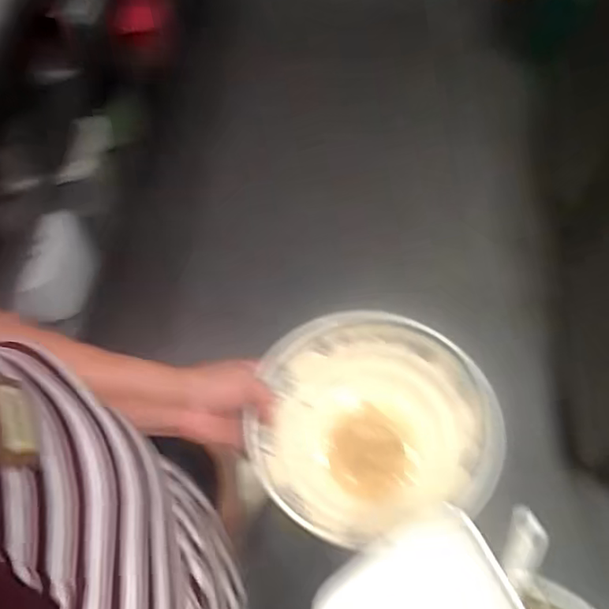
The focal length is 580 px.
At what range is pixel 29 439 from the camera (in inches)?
9.70

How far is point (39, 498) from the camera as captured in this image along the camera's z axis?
239mm

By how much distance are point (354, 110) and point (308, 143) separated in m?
0.210

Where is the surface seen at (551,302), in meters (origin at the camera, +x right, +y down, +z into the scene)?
(0.558, -0.004, 1.319)

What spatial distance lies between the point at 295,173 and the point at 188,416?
57.52 inches

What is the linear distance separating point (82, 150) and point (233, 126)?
502 mm

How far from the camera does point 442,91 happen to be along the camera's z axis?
1426 millimetres

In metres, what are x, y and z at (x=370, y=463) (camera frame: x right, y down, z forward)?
(0.064, 0.154, 0.567)

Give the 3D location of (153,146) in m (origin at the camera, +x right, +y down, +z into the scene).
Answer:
(-0.439, -0.459, 1.698)

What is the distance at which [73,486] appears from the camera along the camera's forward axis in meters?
0.251

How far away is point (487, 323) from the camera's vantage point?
4.607 feet

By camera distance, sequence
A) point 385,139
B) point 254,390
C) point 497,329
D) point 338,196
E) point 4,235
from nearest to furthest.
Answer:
point 254,390
point 4,235
point 497,329
point 385,139
point 338,196

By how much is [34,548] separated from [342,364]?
1.266 feet

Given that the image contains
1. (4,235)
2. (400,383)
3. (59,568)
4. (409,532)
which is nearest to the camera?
(59,568)

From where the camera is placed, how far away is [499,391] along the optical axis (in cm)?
140.2

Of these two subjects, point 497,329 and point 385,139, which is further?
point 385,139

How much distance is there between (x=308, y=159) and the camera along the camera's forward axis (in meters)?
1.811

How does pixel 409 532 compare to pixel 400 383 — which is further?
pixel 400 383

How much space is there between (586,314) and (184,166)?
1.180m

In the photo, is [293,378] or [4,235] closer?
[293,378]

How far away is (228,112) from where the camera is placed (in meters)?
1.757

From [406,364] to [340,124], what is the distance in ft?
4.081

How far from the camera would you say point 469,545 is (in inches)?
16.51
